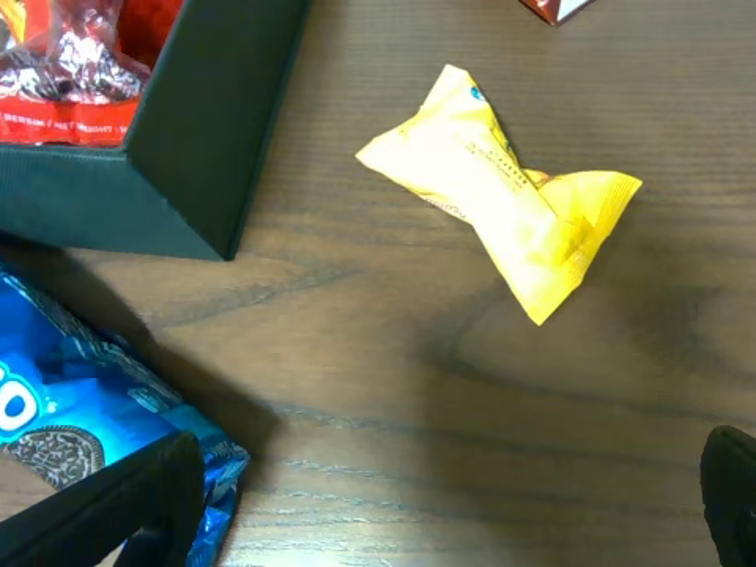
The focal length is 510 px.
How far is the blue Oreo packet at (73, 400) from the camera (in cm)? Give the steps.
True span ≈ 5.0 cm
Edge pixels: (27, 463), (117, 343)
Span in pixels = √((117 - 27)² + (463 - 343)²) = 150 px
Distance from the camera = focal length × true span / span in pixels = 510 × 5.0 / 150 = 17.0 cm
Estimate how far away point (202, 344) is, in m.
0.211
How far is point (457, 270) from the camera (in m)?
0.222
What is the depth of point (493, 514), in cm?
18.4
